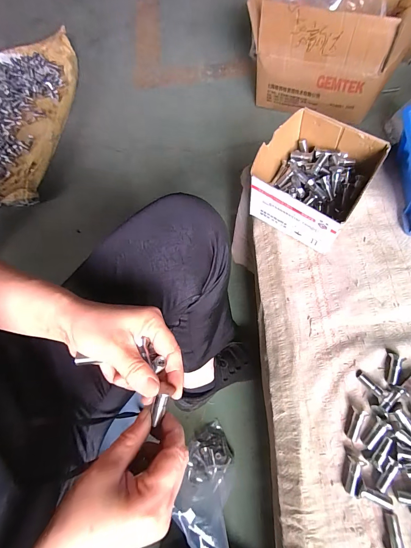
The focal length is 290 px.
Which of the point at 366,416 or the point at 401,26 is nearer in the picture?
the point at 366,416

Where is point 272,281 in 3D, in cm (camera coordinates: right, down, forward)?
(9.6, 1.1, 39.8)

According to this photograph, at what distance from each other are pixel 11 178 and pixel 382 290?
107.9cm

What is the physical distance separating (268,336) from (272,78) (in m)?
0.831

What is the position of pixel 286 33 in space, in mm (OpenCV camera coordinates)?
(221, -643, 771)

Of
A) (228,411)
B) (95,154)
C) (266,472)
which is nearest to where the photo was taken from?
(266,472)

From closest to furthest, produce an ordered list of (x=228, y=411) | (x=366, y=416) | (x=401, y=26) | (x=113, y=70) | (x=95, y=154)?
(x=366, y=416) < (x=228, y=411) < (x=401, y=26) < (x=95, y=154) < (x=113, y=70)

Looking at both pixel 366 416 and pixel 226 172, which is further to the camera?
pixel 226 172

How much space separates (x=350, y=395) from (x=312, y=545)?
153mm

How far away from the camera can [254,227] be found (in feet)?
1.445

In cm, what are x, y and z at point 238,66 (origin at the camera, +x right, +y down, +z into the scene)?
(12.6, -75.0, 105.6)

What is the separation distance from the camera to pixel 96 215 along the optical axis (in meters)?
0.893

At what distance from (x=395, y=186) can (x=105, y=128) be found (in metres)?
0.957

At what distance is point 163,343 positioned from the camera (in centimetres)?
27.1

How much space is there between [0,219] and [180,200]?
79.4 centimetres

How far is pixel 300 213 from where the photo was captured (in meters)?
0.353

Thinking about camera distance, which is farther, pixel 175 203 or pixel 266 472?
pixel 266 472

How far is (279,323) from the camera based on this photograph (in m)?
0.374

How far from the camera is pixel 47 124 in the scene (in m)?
1.061

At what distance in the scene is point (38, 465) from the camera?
0.298 metres

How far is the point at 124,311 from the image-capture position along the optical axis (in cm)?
27.0

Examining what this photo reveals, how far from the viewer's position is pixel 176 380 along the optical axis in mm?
260

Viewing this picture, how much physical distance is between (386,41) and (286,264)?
2.352 ft
